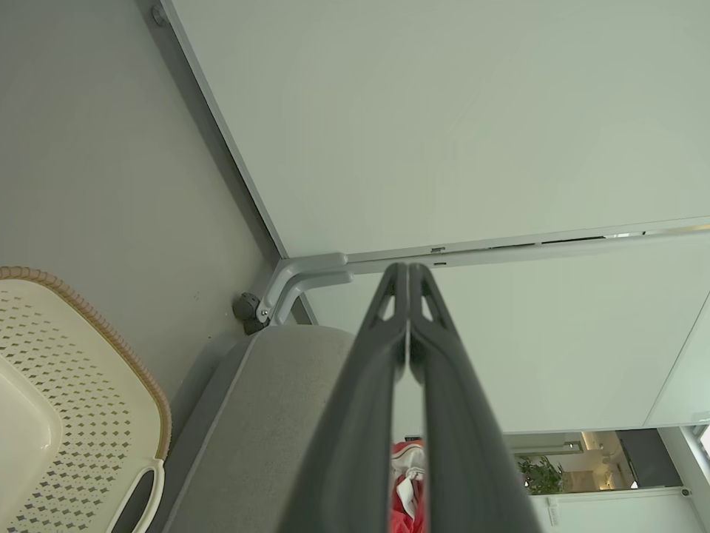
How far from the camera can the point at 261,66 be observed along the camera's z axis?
686 millimetres

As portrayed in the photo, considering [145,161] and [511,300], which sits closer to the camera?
[145,161]

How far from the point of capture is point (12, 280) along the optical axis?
13.74 inches

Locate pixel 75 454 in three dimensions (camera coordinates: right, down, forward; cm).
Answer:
(-35.1, 23.7, 48.6)

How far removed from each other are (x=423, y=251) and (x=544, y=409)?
0.866 m

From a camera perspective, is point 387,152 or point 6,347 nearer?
point 6,347

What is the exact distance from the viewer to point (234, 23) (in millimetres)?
645

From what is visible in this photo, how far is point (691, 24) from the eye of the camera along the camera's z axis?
1.684 ft

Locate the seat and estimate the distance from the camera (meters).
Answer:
[270, 414], 0.612 meters

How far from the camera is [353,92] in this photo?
0.690 metres

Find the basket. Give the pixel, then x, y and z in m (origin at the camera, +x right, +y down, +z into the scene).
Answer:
(72, 354), at (-0.317, 0.100, 0.437)

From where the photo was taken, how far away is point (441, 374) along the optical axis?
2.75 inches

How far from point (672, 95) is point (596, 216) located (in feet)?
0.916

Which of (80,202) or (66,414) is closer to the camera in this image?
(66,414)

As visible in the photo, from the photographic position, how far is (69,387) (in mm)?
471

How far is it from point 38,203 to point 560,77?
0.836 metres

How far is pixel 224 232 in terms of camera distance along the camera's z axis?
0.869 m

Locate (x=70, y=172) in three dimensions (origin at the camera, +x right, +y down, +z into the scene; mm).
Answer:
(-402, -134, 543)

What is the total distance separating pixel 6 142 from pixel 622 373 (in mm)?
1546
